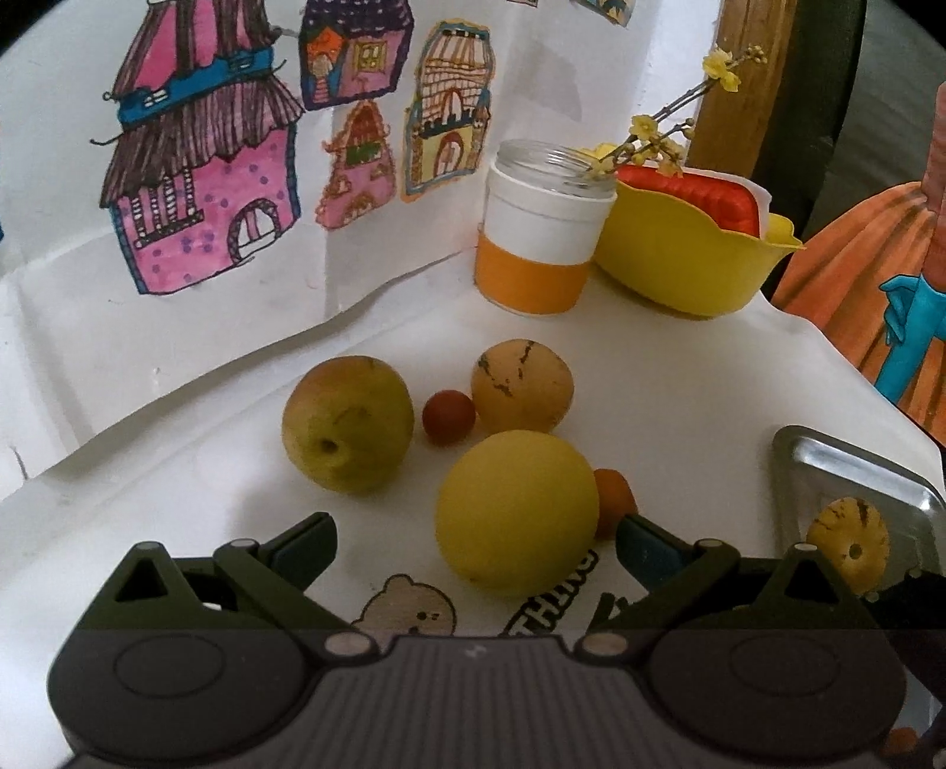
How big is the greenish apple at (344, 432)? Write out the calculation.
Physical span ≈ 5.2 cm
Edges: (320, 486), (378, 360)
Span in pixels = sqrt((378 - 320)^2 + (486 - 360)^2) = 139 px
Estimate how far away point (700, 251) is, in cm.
26.3
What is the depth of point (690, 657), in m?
0.052
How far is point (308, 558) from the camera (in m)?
0.110
